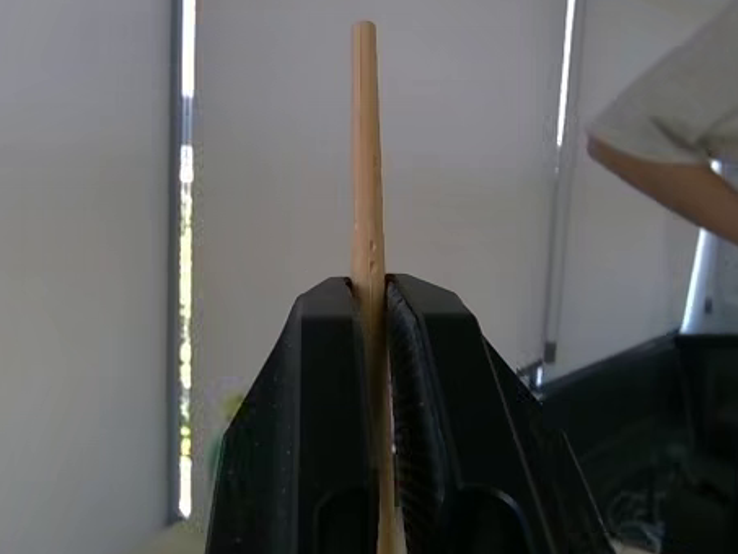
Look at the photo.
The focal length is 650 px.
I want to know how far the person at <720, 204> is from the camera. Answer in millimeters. Estimated at 832 mm.
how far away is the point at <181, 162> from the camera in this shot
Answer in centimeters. 76.5 cm, roughly.
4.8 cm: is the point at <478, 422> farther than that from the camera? Yes.
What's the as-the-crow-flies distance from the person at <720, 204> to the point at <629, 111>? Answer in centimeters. Best guess: 16.1 cm.
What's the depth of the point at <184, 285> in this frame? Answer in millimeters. It's roughly 791 mm from the lens.
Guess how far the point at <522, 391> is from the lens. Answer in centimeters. Roughly 7.2 cm from the viewpoint.
